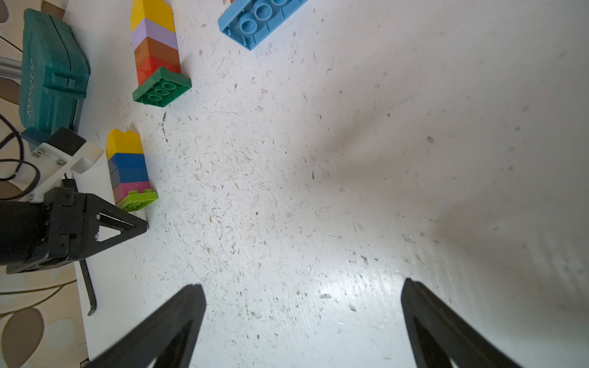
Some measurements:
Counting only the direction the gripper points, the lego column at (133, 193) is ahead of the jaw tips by 0.164 metres.
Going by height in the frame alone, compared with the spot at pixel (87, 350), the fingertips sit higher.
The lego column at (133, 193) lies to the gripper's left.
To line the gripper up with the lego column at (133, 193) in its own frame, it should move 0.214 metres left and 0.044 metres down.
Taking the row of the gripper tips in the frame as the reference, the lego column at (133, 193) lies above it.
